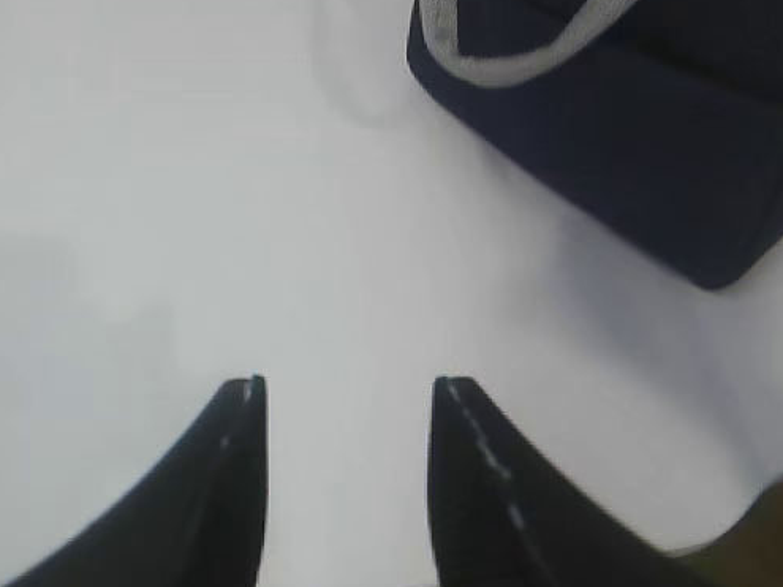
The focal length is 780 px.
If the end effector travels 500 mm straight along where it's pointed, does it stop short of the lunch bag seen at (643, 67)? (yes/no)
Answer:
No.
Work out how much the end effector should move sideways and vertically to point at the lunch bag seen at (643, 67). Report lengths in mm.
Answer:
120 mm to the right; 24 mm up.
